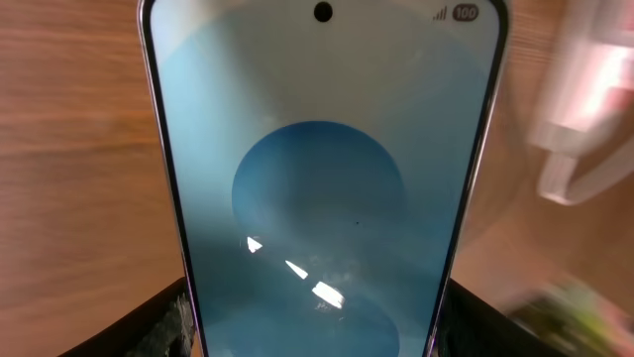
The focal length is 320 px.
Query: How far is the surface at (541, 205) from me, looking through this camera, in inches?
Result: ~14.5 inches
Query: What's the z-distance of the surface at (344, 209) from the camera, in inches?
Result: ~3.1 inches
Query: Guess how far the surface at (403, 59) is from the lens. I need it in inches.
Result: ~2.5 inches
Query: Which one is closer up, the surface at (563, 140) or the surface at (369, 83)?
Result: The surface at (369, 83)
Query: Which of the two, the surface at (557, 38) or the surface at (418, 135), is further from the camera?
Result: The surface at (557, 38)
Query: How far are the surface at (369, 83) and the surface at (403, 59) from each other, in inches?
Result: ~0.3 inches
